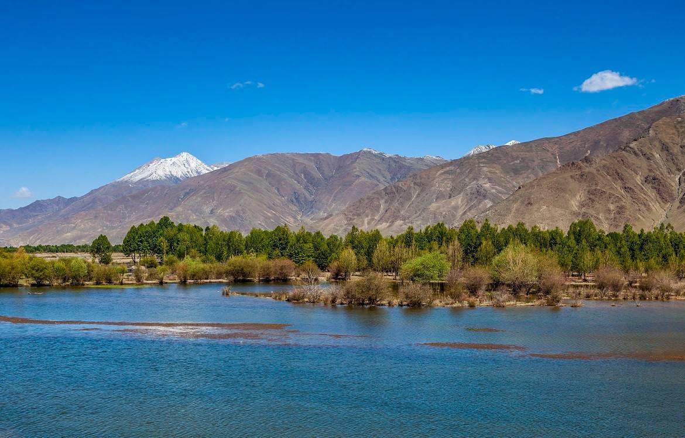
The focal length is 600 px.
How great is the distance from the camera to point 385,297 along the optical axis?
68.3 meters

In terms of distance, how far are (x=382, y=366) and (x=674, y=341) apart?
78.9 ft

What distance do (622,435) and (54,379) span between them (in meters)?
28.9

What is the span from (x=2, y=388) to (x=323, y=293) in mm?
43291

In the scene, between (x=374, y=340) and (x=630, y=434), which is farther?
(x=374, y=340)

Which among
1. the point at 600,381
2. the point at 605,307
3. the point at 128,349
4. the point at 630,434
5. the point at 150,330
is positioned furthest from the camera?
the point at 605,307

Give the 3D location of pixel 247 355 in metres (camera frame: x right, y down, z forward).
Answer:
(-6.29, 9.02, 39.72)

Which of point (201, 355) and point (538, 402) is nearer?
point (538, 402)

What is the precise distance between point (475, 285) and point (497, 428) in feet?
167

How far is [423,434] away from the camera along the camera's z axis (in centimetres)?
2552

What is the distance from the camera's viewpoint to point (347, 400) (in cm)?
2998

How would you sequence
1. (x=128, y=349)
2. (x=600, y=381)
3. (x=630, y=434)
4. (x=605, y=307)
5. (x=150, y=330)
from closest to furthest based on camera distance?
1. (x=630, y=434)
2. (x=600, y=381)
3. (x=128, y=349)
4. (x=150, y=330)
5. (x=605, y=307)

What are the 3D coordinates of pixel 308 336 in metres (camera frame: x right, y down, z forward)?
(-2.63, 9.18, 46.84)

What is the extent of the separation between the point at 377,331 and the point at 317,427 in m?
23.4

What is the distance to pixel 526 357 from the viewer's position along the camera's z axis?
1572 inches

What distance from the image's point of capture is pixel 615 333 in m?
48.6

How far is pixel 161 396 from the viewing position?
99.6 feet

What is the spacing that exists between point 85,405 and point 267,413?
889 centimetres

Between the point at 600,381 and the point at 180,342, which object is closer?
the point at 600,381

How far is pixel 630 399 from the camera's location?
30.3 m

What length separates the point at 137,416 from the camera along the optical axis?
27.5 meters

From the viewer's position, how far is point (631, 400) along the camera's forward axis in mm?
29969

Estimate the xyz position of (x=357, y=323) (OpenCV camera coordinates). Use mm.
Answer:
(1348, 9410, 54219)
